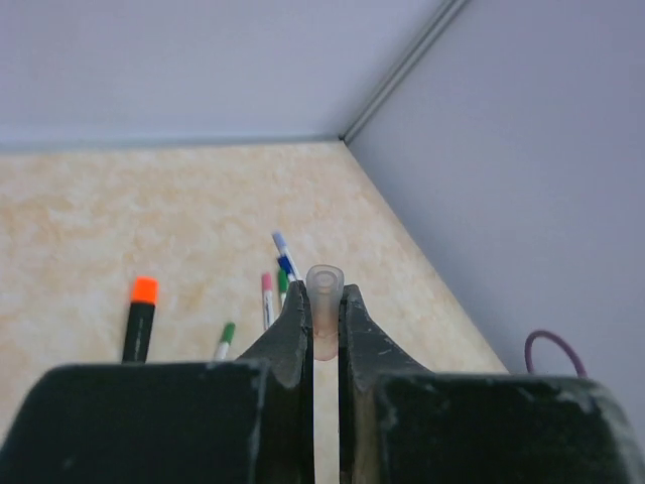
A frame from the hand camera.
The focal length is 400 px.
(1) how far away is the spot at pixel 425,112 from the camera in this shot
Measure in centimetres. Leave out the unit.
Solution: 86.9
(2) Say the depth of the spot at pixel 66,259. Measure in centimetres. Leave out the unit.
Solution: 44.9
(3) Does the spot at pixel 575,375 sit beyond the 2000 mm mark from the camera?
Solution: No
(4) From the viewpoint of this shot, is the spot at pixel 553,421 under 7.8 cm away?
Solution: Yes
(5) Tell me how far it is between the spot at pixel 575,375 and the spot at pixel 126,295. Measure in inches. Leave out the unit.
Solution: 32.8
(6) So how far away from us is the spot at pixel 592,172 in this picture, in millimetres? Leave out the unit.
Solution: 696
